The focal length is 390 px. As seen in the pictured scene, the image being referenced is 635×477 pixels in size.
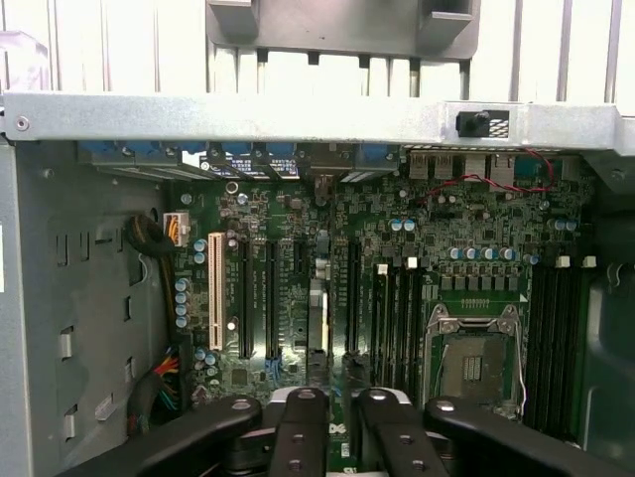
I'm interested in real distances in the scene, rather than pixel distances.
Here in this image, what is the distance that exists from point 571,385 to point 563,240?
0.116 metres

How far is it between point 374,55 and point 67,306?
26.8 cm

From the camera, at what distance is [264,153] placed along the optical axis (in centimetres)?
18.1

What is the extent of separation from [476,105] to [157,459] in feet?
0.476

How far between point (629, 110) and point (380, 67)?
204 millimetres

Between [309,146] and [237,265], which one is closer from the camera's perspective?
[309,146]

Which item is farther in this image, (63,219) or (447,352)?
(447,352)

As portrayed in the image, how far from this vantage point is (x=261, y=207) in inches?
11.49

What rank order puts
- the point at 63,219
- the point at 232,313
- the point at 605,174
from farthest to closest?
the point at 232,313 → the point at 605,174 → the point at 63,219

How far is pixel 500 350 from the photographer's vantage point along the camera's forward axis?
11.97 inches

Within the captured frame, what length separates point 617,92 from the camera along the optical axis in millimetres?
310

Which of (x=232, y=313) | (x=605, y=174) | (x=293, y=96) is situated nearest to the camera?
(x=293, y=96)

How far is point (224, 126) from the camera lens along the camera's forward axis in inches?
5.50

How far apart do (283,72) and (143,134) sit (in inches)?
7.53

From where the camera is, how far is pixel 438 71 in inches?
12.05

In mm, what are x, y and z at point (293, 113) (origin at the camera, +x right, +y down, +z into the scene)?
(-8, -46, 140)

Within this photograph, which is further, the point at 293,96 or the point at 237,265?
the point at 237,265

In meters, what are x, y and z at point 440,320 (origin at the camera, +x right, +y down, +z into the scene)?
(0.095, 0.059, 0.299)

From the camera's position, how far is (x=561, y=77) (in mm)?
309

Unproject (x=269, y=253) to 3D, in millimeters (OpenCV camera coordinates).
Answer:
(-35, 8, 292)

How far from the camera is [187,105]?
0.138 m

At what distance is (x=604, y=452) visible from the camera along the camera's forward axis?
0.290m

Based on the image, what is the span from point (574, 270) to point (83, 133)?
32.9 cm
